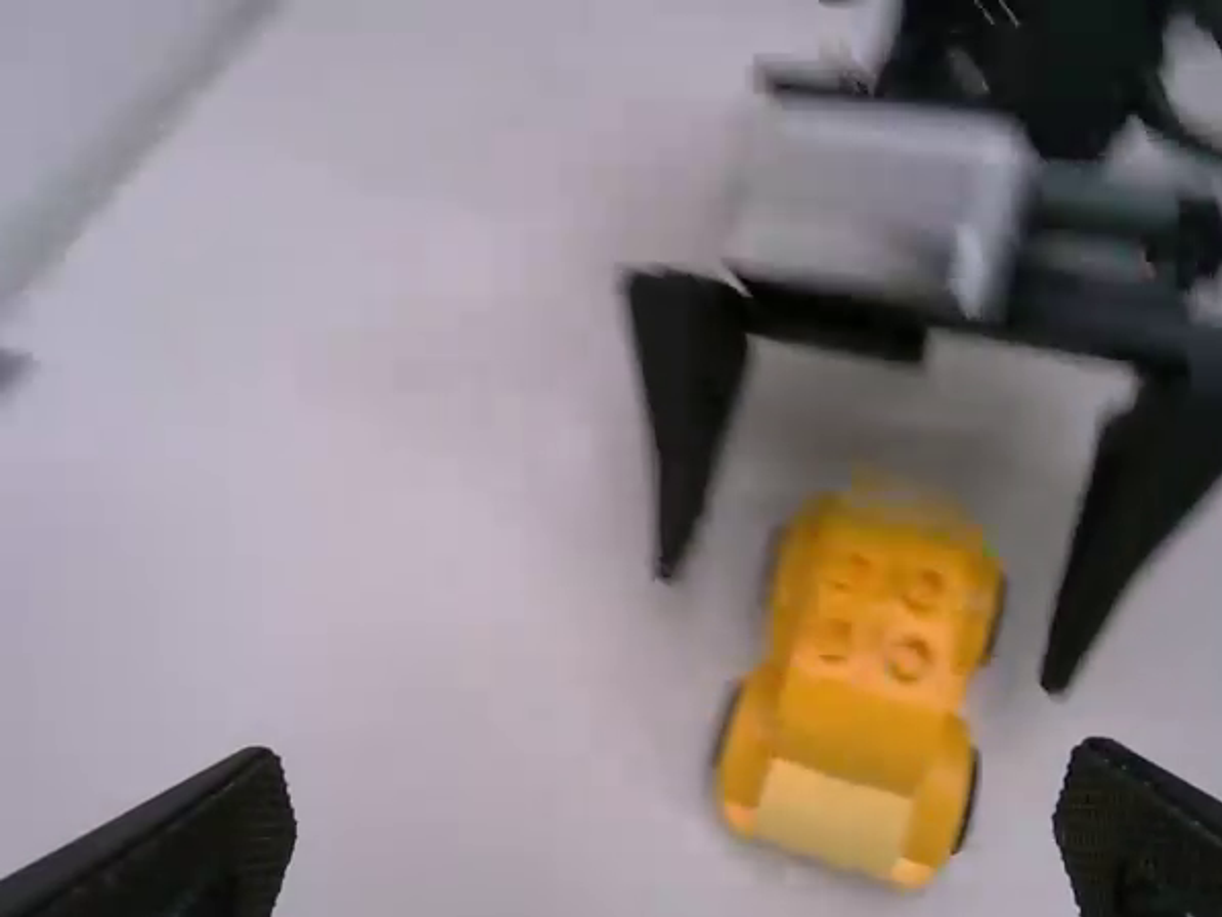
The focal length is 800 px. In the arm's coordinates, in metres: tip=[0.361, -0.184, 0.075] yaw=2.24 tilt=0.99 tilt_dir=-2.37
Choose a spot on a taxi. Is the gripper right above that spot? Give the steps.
Taxi: at (860, 699)
Going straight down, the gripper lands at: (748, 874)
Gap right in the image ≈ 0.029 m
Gap up in the image ≈ 0.030 m
Image right, in the arm's axes = (cos(yaw), sin(yaw)) = (cos(2.24), sin(2.24)) = (-0.620, 0.784)
Image up, in the arm's axes = (-sin(yaw), cos(yaw)) = (-0.784, -0.620)
Move = gap right · image right + gap up · image up = 0.029 · (-0.620, 0.784) + 0.030 · (-0.784, -0.620) = (-0.041, 0.004) m
Goal = tip + move = (0.361, -0.184) + (-0.041, 0.004) = (0.320, -0.180) m
Length of the move = √((-0.041)² + 0.004²) = 0.041 m
Lined up (within 0.02 m)? 0.041 ≥ 0.02, so no
